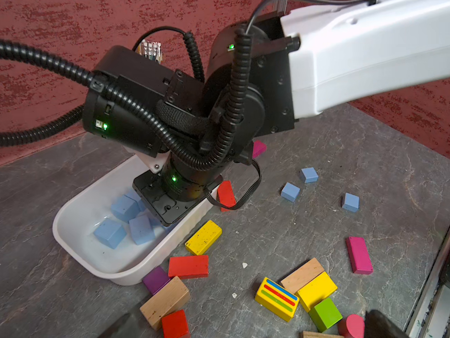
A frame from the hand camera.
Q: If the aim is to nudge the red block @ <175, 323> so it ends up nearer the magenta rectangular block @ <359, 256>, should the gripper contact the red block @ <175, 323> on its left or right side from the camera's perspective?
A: left
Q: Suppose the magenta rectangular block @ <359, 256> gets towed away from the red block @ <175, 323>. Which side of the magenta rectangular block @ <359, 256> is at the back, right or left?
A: left
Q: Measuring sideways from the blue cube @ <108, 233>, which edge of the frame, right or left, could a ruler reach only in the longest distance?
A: right
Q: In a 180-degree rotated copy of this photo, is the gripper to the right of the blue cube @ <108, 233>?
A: no
